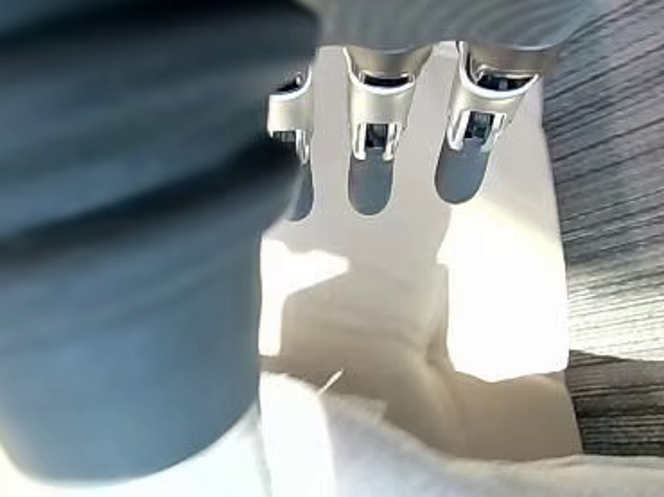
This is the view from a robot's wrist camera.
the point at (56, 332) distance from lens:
6.1 cm
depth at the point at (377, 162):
17.1 cm
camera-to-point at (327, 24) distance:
8.3 cm
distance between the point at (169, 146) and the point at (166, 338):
2.4 cm
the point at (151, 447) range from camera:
7.4 cm
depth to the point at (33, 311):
5.8 cm
